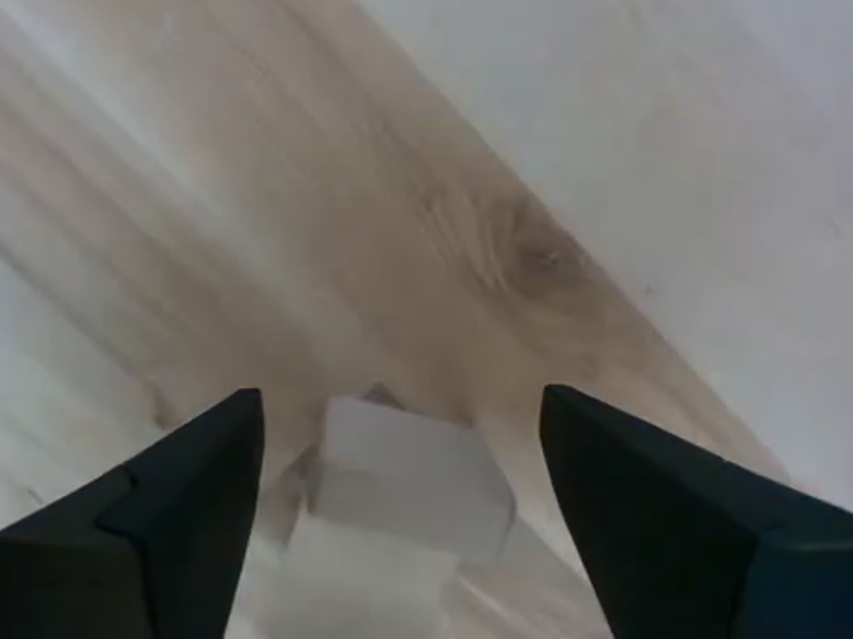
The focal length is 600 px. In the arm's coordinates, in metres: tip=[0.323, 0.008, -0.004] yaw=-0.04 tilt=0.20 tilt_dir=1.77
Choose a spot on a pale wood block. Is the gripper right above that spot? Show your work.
Pale wood block: at (407, 495)
Spot straight below the gripper: (400, 408)
Error right in the picture: about 0.002 m
Error up in the picture: about -0.016 m
Picture right, in the arm's axes = (cos(yaw), sin(yaw)) = (cos(-0.04), sin(-0.04)) = (0.999, -0.040)
Picture up, in the arm's axes = (-sin(yaw), cos(yaw)) = (0.040, 0.999)
Move = error right * picture right + error up * picture up = 0.002 * (0.999, -0.040) + (-0.016) * (0.040, 0.999) = (0.001, -0.016) m
New position = tip + move = (0.323, 0.008) + (0.001, -0.016) = (0.324, -0.008) m
Distance to move = sqrt(0.001^2 + (-0.016)^2) = 0.016 m
Lined up (within 0.02 m)? 0.016 < 0.02, so yes
